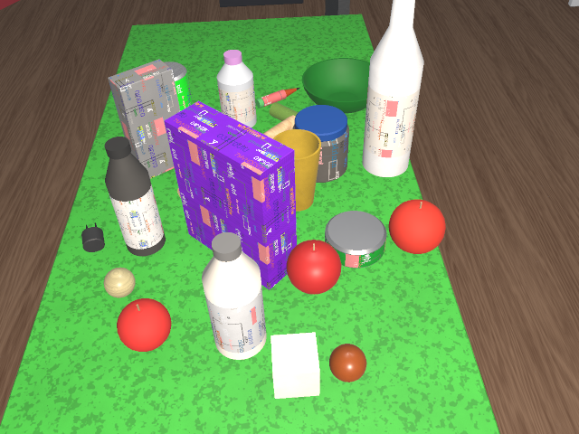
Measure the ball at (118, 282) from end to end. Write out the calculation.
Physical size: about 3.8 cm
Edges: (104, 282), (135, 282)
Apparent size = 135 - 104 = 31 px
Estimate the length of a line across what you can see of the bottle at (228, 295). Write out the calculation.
Physical size: about 6.1 cm
Edges: (205, 298), (261, 293)
Apparent size = sqrt((261 - 205)^2 + (298 - 293)^2) = 56 px
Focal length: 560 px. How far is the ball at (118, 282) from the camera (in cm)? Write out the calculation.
Distance from the camera = focal length * physical size / apparent size = 560 * 3.8 / 31 = 68.6 cm
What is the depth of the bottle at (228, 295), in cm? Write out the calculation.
Distance from the camera = focal length * physical size / apparent size = 560 * 6.1 / 56 = 61.0 cm
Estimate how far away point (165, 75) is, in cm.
82.8
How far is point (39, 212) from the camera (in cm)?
206.9
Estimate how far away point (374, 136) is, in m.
0.863
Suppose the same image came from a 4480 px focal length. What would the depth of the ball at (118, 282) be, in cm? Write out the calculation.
Distance from the camera = focal length * physical size / apparent size = 4480 * 3.8 / 31 = 549.2 cm
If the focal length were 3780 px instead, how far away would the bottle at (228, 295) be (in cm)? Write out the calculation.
Distance from the camera = focal length * physical size / apparent size = 3780 * 6.1 / 56 = 411.8 cm
